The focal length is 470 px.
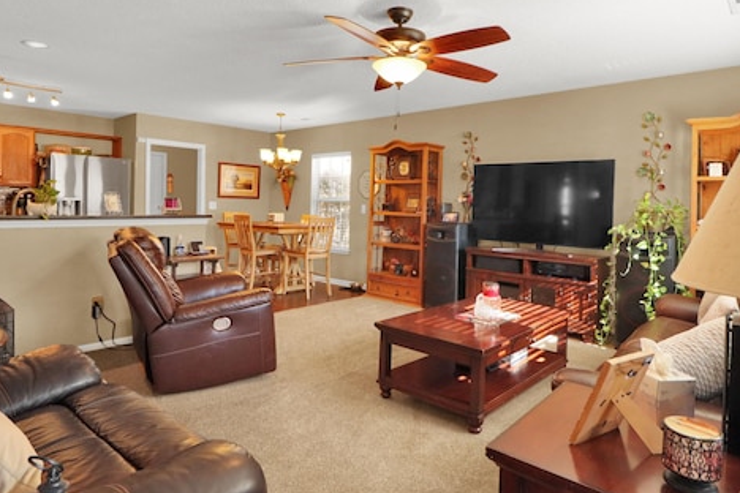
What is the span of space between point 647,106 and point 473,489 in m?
3.80

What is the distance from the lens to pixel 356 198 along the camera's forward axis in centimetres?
705

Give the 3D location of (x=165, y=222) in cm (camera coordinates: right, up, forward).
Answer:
(-191, 24, 445)

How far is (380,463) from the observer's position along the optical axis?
228cm

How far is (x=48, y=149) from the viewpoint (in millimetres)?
6445

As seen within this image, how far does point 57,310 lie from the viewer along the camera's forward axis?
3.78 metres

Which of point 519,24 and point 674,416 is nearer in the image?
point 674,416

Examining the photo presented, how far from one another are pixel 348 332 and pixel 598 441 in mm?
3457

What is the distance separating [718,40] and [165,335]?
4256 millimetres

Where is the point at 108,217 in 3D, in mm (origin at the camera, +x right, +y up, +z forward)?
(-2161, 251, 3955)

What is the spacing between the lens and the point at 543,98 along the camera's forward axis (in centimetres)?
489

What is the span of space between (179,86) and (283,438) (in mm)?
4006

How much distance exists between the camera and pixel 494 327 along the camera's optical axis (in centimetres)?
293

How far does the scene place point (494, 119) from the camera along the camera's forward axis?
532 centimetres

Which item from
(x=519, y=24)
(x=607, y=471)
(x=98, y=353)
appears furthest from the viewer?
(x=98, y=353)

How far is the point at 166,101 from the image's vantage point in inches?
229

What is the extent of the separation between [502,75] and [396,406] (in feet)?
10.1

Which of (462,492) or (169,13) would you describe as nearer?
(462,492)

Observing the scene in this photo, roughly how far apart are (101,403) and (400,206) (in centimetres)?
467

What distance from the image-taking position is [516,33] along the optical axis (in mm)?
3179

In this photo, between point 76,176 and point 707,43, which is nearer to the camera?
point 707,43

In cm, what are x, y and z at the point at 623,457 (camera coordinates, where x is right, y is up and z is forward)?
(58, -48, 106)

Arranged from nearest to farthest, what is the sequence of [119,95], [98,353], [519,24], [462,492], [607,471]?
[607,471] < [462,492] < [519,24] < [98,353] < [119,95]
